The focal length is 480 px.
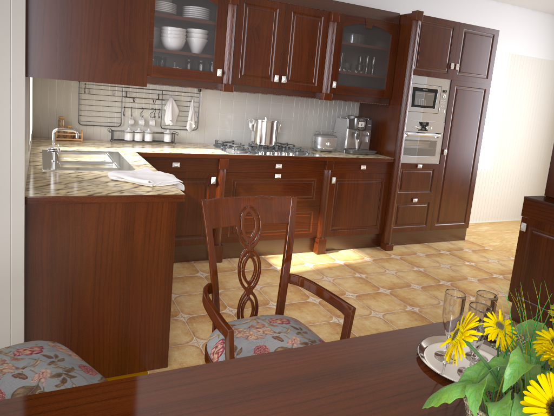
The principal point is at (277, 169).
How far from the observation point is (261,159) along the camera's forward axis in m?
3.60

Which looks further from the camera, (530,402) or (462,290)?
(462,290)

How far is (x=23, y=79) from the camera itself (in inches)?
66.1

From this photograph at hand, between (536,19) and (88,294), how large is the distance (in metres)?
5.54

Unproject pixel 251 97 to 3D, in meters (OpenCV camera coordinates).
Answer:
(-0.22, -0.62, 4.09)

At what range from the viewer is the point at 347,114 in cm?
454

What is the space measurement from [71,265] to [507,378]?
1.70 m

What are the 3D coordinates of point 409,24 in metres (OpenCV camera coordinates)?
(1.10, -1.20, 3.97)

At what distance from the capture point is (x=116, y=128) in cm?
365

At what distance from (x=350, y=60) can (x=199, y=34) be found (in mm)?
1276

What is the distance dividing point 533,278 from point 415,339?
2129 millimetres

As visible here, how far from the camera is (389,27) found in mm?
4021

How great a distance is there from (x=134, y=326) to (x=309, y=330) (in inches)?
38.4

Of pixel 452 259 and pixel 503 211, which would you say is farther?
pixel 503 211

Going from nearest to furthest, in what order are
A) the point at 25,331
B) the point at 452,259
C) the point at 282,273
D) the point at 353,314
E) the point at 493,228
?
the point at 353,314 < the point at 282,273 < the point at 25,331 < the point at 452,259 < the point at 493,228

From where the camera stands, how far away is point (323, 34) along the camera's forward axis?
3.76 metres

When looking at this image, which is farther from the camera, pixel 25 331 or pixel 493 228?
pixel 493 228

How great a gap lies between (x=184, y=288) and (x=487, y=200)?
402 cm

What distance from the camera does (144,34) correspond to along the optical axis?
190cm

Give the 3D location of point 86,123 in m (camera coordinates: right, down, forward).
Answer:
(-1.42, -0.35, 3.56)

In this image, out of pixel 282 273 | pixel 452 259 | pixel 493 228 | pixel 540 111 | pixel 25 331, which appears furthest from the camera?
pixel 540 111

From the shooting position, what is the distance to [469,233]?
5.06m

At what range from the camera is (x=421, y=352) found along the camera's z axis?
1027 mm
